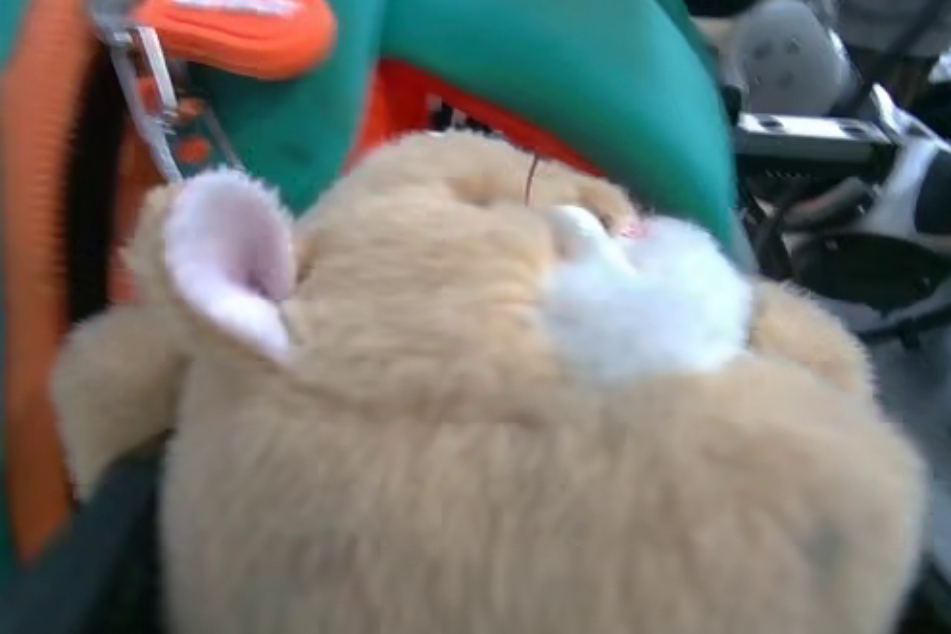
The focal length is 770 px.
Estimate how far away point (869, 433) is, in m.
0.062
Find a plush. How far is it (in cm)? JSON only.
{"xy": [517, 510], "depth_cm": 5.6}
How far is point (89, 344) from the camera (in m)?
0.078
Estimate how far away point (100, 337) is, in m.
0.077
